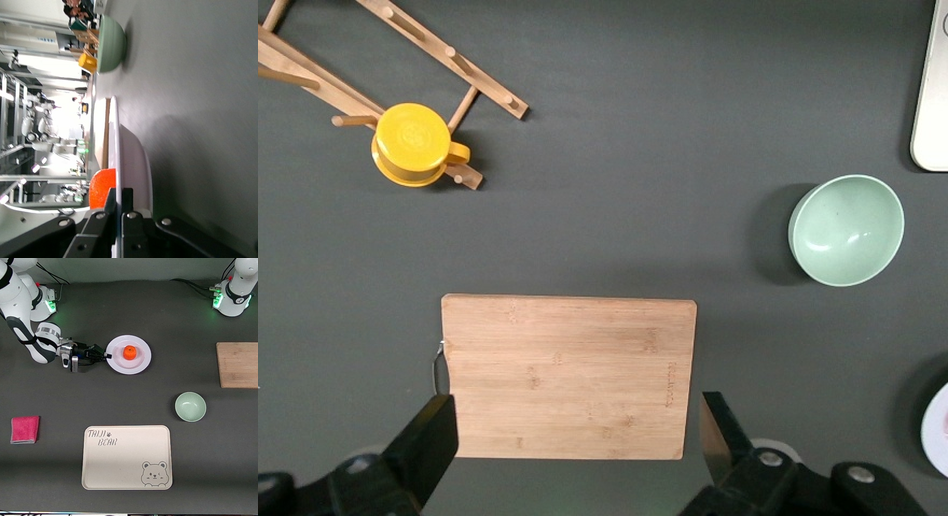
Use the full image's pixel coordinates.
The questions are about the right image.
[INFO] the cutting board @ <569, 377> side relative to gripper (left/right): Left
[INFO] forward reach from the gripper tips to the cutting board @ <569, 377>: 393 mm
